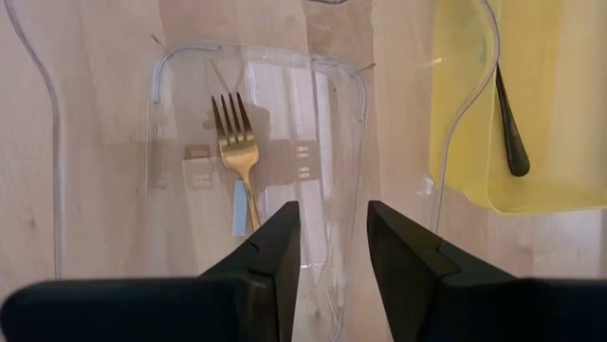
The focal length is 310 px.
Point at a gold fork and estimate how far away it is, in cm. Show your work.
Position in the image: (239, 150)
Edges: (225, 165), (258, 157)
Span in pixels = √((258 − 225)² + (165 − 157)²) = 34 px
Physical span ≈ 2.3 cm
Depth = focal length × physical span ÷ span in pixels = 310 × 2.3 ÷ 34 = 21.0 cm
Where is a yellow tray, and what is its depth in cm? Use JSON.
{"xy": [553, 47], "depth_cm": 24.6}
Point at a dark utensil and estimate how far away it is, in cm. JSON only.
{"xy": [519, 164], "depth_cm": 25.0}
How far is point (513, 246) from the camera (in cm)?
26.5
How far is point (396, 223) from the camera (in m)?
0.086
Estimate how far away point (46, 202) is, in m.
0.193
